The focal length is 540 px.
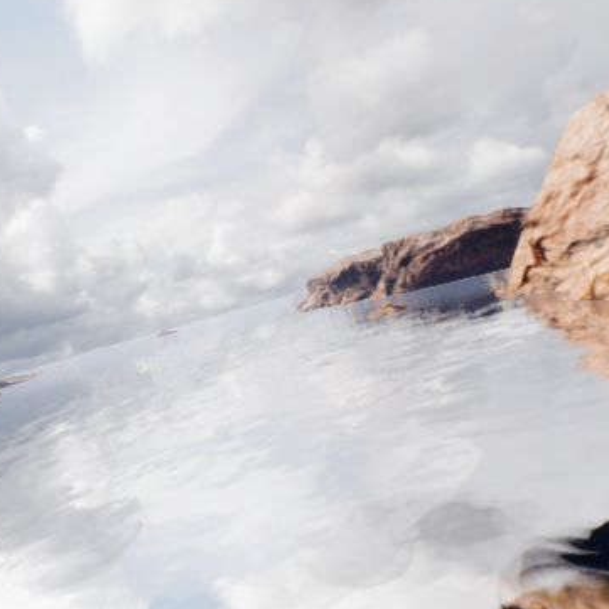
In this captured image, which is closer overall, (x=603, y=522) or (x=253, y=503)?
(x=603, y=522)

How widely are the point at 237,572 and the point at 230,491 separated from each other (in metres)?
11.0

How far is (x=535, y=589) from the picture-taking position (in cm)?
1895

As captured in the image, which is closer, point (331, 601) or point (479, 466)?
point (331, 601)

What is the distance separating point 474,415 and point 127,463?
30848 mm

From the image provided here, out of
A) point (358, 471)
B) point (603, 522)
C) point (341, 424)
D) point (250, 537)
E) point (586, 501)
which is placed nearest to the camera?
point (603, 522)

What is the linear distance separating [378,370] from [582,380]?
24328mm

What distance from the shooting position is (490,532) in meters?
23.3

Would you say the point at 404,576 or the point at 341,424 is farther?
the point at 341,424

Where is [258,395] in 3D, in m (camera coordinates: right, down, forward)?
(-5.84, 11.57, 65.70)

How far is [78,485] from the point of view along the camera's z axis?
44652 millimetres

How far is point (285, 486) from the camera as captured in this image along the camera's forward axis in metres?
33.5

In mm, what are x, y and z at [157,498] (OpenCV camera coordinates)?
(-10639, 14159, 36454)

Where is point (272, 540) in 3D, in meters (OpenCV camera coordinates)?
(-1.65, 12.19, 26.32)

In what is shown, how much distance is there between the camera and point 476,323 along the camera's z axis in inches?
3104

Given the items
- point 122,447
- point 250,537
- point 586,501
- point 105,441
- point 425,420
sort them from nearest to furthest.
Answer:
1. point 586,501
2. point 250,537
3. point 425,420
4. point 122,447
5. point 105,441

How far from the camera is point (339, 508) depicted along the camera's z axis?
2846 cm

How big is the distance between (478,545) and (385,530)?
436 cm

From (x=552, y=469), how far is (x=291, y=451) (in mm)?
18332

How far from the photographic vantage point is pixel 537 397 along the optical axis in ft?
132

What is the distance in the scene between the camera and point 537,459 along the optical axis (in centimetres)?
2983

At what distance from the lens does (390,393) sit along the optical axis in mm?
51070

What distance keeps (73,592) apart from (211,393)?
51.0 metres
